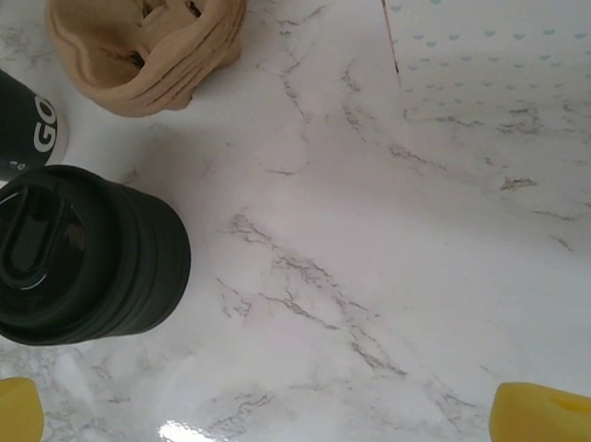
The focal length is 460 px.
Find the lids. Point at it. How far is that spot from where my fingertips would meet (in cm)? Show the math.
Where the fingertips would meet: pixel (266, 403), depth ≈ 9.3 cm
Lids: pixel (64, 257), depth ≈ 21.0 cm
Forward = object depth − fingertip depth = 21.0 − 9.3 = 11.7 cm
Right of the fingertips ≈ -9.1 cm
Down from the fingertips ≈ -2.1 cm
Straight-line distance = √(forward² + right² + down²) = √(11.7² + (-9.1)² + (-2.1)²) = 15.0 cm
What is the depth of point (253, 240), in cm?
26.4
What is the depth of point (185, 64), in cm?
23.0
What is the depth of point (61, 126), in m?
0.32
